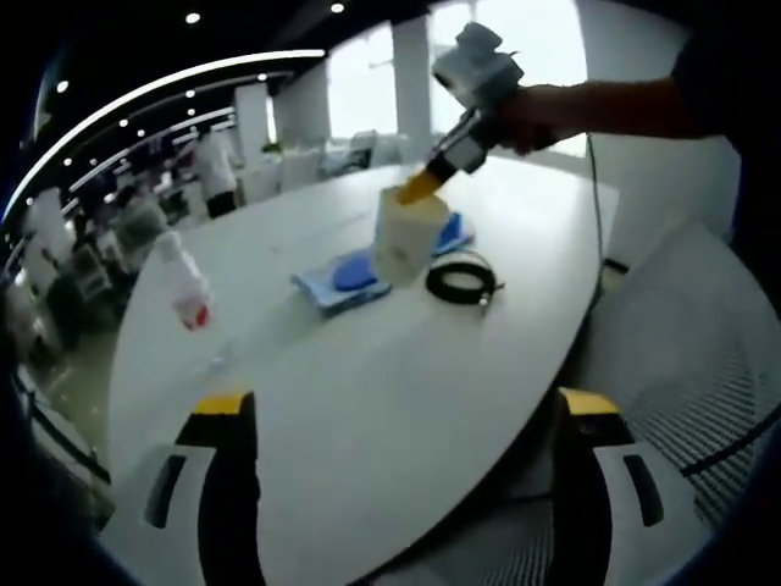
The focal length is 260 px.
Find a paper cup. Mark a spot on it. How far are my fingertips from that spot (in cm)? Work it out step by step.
Where the fingertips would meet: pixel (396, 387), depth ≈ 12.4 cm
Paper cup: pixel (408, 228), depth ≈ 21.3 cm
Ahead = object depth − fingertip depth = 21.3 − 12.4 = 8.9 cm
Right of the fingertips ≈ 0.8 cm
Down from the fingertips ≈ -9.9 cm
Straight-line distance = √(ahead² + right² + down²) = √(8.9² + 0.8² + (-9.9)²) = 13.3 cm
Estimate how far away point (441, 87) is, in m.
2.247
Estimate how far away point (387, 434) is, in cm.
20.7
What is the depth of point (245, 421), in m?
0.077
